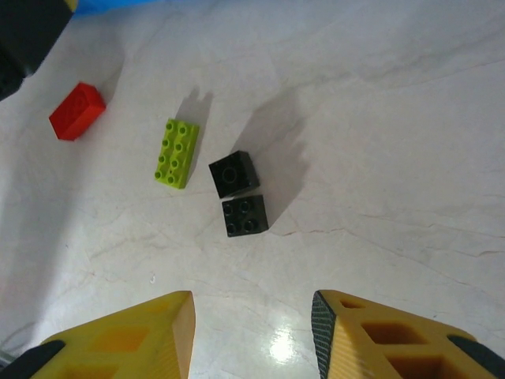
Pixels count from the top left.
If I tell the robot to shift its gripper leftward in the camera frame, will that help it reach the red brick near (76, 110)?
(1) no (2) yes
(2) yes
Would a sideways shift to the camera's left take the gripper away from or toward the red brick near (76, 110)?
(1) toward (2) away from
(1) toward
